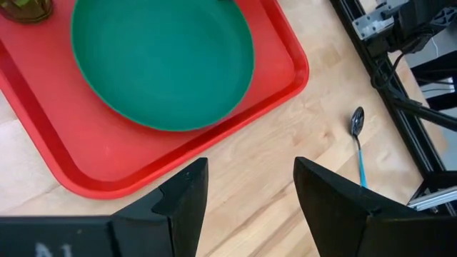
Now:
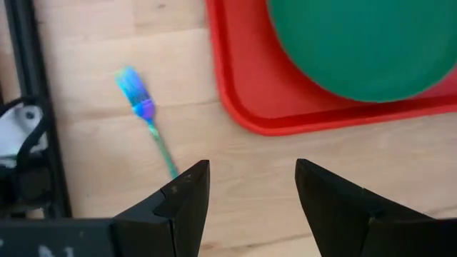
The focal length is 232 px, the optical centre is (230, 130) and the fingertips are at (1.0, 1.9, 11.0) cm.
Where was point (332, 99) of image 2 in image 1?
[175, 138]
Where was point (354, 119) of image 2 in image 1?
[196, 148]
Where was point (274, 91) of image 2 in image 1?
[118, 152]
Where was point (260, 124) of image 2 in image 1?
[114, 188]
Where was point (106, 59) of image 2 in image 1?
out of view
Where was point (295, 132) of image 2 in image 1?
[150, 180]
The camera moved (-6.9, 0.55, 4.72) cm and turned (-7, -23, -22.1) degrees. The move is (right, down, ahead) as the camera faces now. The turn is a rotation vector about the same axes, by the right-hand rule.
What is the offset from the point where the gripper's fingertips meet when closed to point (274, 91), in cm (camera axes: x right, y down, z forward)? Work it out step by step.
Same point in image 1: (118, 152)
Lens distortion: small
Without the rotation = (118, 152) rotated by (7, 23, 22.1) degrees = (222, 100)
Parallax in x = 222 - 274 = -52 px
Pixels from centre = 222 - 230 = -8 px
Depth = (focal length * move right - pixels from centre * move ahead) / parallax = (232 * (-6.9) - (-8) * 4.72) / (-52) = (-1600.8 - (-37.76)) / (-52) = -1563.04 / (-52) = 30.1 cm
Right of the camera = (x - centre x) * depth / focal length = (274 - 230) * 30.1 / 232 = 5.7 cm
Down from the camera = (y - centre y) * depth / focal length = (91 - 130) * 30.1 / 232 = -5.1 cm
Offset = (right, down, depth) - fingertips = (5.7, -5.1, 30.1) - (1.0, 1.9, 11.0) = (4.7, -7.0, 19.1) cm
Would the fingertips close on that exact spot? no
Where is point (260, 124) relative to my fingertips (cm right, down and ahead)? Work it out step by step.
Same point in image 1: (114, 188)
Lens distortion: small
Without the rotation = (114, 188) rotated by (7, 23, 22.1) degrees = (208, 129)
Parallax in x = 208 - 260 = -52 px
Pixels from centre = 208 - 230 = -22 px
Depth = (focal length * move right - pixels from centre * move ahead) / parallax = (232 * (-6.9) - (-22) * 4.72) / (-52) = (-1600.8 - (-103.84)) / (-52) = -1496.96 / (-52) = 28.8 cm
Right of the camera = (x - centre x) * depth / focal length = (260 - 230) * 28.8 / 232 = 3.7 cm
Down from the camera = (y - centre y) * depth / focal length = (124 - 130) * 28.8 / 232 = -0.7 cm
Offset = (right, down, depth) - fingertips = (3.7, -0.7, 28.8) - (1.0, 1.9, 11.0) = (2.7, -2.6, 17.8) cm
Would the fingertips close on that exact spot? no
